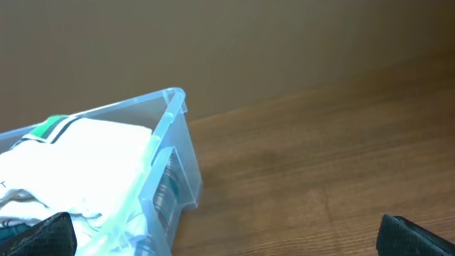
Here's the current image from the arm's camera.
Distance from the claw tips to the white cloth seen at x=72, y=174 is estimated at 0.242 m.
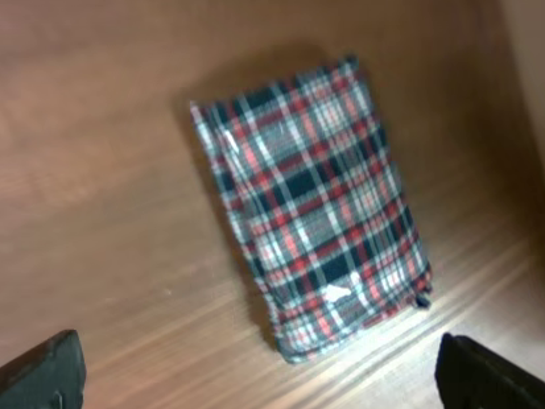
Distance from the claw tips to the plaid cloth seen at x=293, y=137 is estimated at 0.245 m.
